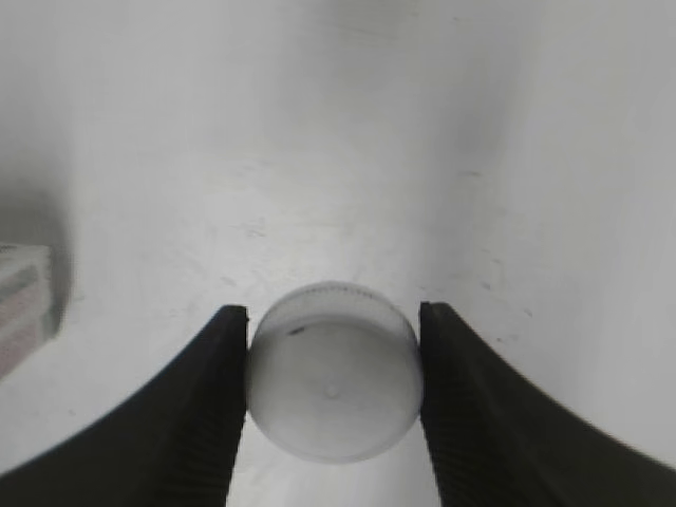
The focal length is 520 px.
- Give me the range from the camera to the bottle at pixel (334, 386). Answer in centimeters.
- Approx. 10.4 cm.
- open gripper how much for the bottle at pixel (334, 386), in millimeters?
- Approx. 37 mm.
